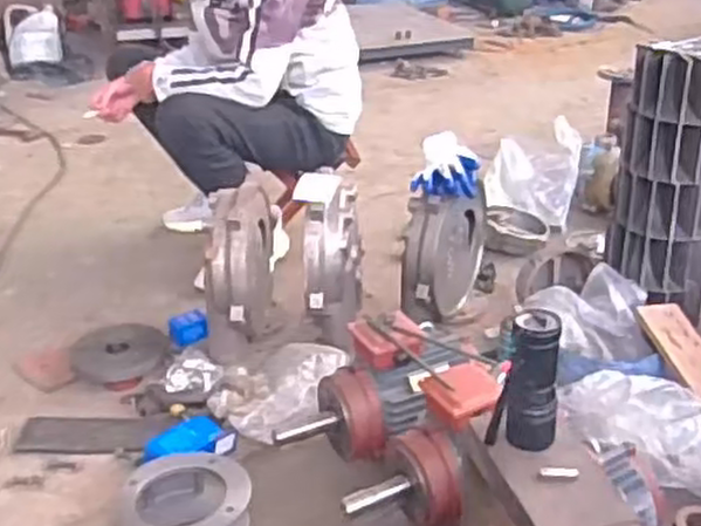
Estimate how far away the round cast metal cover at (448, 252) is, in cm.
187.8
